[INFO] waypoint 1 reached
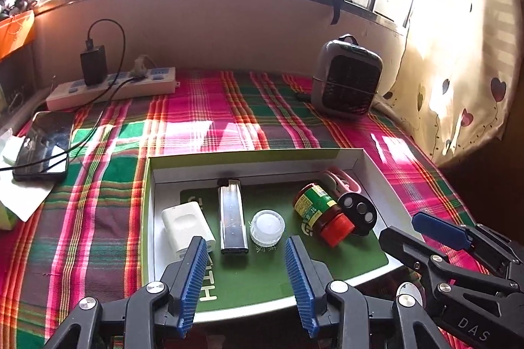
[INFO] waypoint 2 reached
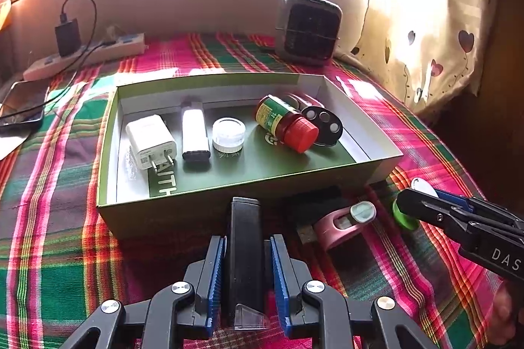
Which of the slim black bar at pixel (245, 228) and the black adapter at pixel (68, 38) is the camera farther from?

The black adapter.

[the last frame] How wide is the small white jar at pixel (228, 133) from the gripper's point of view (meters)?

Roughly 0.03 m.

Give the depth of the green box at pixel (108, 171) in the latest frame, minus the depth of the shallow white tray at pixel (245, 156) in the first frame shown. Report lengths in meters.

-0.09 m.

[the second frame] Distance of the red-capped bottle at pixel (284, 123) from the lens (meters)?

Roughly 0.20 m.

